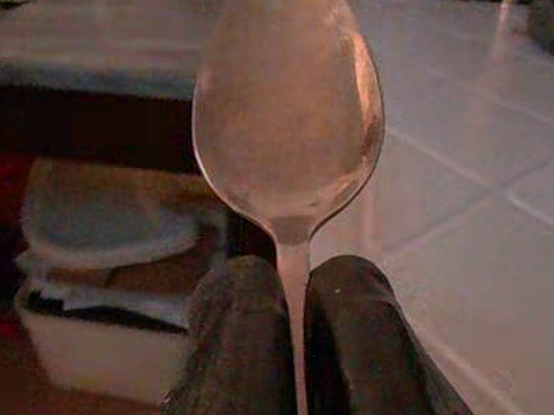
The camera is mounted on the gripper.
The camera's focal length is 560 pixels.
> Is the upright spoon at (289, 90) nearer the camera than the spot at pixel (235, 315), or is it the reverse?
The spot at pixel (235, 315)
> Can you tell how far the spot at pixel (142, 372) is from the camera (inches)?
35.0 inches
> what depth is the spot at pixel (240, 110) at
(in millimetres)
126 millimetres
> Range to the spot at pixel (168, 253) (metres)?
0.864 metres
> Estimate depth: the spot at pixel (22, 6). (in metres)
0.500 metres
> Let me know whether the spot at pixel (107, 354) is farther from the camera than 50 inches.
No
